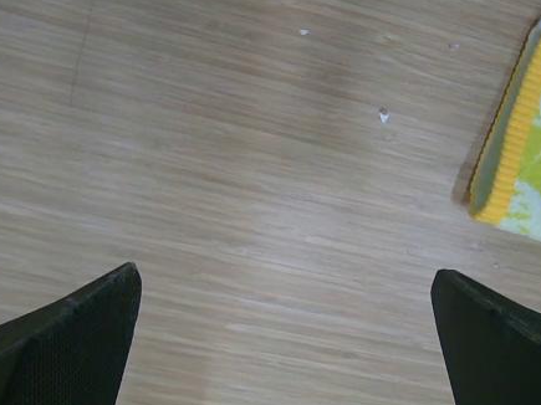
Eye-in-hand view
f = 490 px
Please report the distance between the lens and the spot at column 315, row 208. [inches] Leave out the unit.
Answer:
11.2
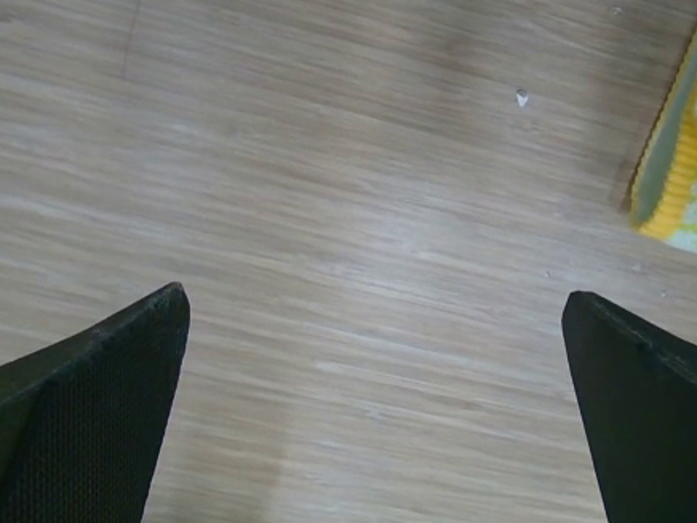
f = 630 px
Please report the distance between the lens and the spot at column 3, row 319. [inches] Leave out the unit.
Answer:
12.2
